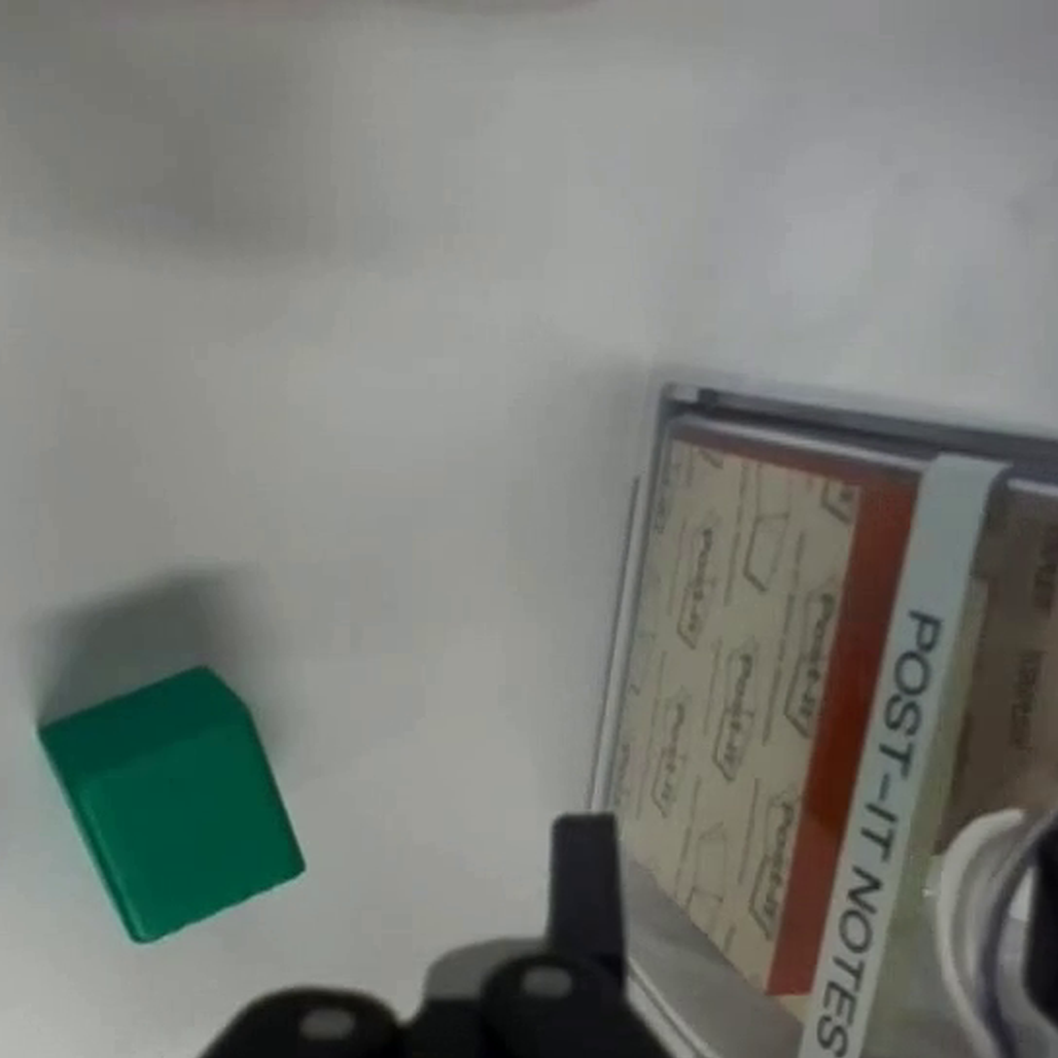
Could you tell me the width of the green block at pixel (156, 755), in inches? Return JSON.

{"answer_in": 1.2}

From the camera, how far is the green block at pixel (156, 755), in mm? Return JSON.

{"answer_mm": 219}

